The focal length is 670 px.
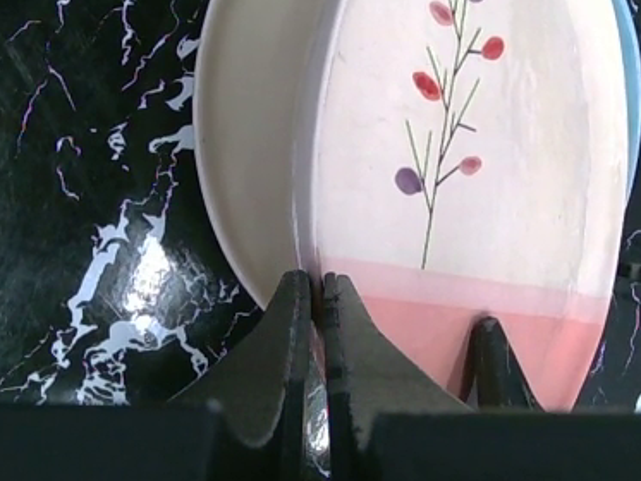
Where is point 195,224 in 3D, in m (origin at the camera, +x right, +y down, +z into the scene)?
(-0.049, -0.007, 0.265)

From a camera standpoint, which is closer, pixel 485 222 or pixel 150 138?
pixel 485 222

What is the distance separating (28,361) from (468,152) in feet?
0.573

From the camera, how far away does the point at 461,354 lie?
0.662 ft

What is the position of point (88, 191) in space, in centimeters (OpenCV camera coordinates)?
(-8.5, -1.8, 24.7)

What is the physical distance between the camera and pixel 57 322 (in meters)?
0.250

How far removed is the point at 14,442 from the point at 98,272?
0.230m

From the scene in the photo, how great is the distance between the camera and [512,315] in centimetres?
21.6

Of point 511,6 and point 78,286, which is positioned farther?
point 78,286

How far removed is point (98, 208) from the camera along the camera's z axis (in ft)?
0.817

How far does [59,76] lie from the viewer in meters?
0.236

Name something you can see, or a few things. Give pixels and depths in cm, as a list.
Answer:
- cream plate (502, 4): 19.2 cm

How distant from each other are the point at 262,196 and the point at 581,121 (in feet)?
0.366

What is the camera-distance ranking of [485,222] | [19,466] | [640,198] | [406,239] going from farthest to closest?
1. [640,198]
2. [485,222]
3. [406,239]
4. [19,466]

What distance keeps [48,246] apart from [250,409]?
0.629 ft

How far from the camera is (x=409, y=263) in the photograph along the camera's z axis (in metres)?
0.181

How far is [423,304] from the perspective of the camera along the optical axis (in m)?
0.188

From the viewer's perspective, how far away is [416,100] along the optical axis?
175 millimetres
